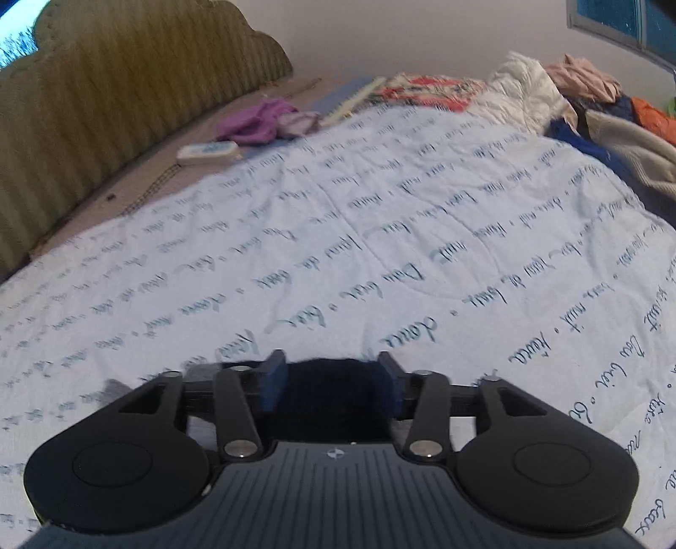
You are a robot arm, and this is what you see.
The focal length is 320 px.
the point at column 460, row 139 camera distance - 42.3 cm
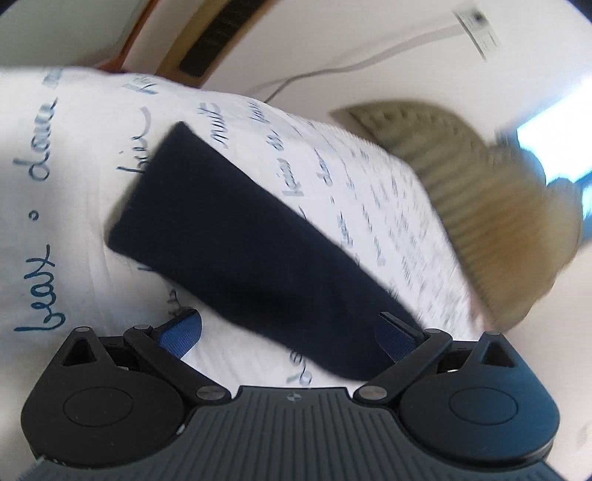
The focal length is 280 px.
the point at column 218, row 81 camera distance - 71.3 cm
